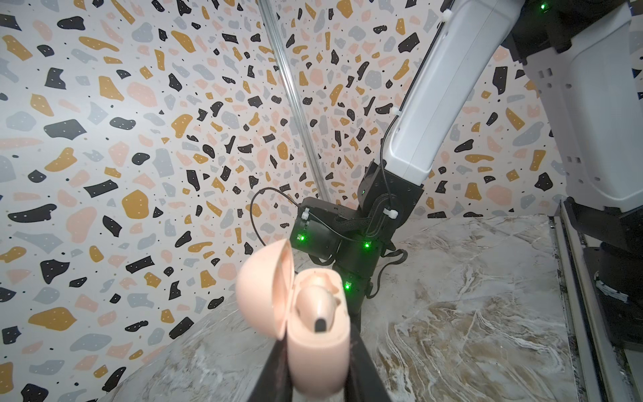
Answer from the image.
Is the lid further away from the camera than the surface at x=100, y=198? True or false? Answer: false
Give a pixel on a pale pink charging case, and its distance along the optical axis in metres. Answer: x=318, y=334, 0.07m
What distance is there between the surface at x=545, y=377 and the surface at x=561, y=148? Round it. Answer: 0.26m
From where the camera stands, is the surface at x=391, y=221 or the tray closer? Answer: I can't find the tray in this picture.
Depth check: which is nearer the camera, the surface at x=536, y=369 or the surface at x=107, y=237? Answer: the surface at x=536, y=369
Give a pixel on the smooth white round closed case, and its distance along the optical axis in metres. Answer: I'd need a view that shows the smooth white round closed case, and this one doesn't.
